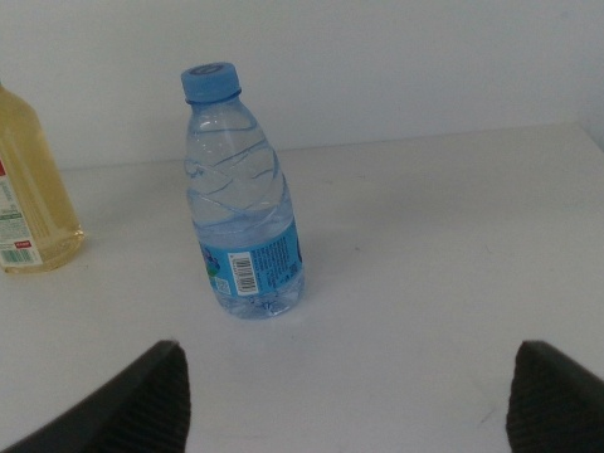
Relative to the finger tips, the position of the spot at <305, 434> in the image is lower.
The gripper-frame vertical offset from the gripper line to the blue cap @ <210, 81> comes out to 3.7cm up.
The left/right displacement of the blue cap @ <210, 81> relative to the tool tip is 6.8cm to the left.
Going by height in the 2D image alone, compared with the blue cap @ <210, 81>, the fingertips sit lower.
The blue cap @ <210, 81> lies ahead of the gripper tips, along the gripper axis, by 22.1cm.
